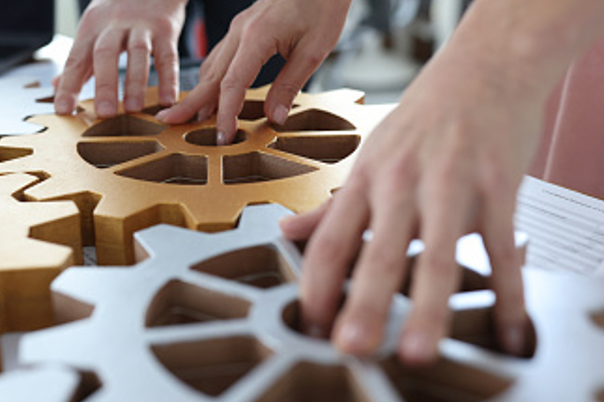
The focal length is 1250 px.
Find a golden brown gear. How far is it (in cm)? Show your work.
Location: (191, 165)
Opposite edges: (0, 172), (389, 109)
Size in pixels = sqrt((389 - 0)**2 + (172 - 109)**2) = 394 px
True size ~ 28.7 cm
Distance = focal length * true size / size in pixels = 1250 * 28.7 / 394 = 91.1 cm
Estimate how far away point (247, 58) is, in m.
0.962
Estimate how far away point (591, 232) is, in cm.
81.2
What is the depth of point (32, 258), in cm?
74.1
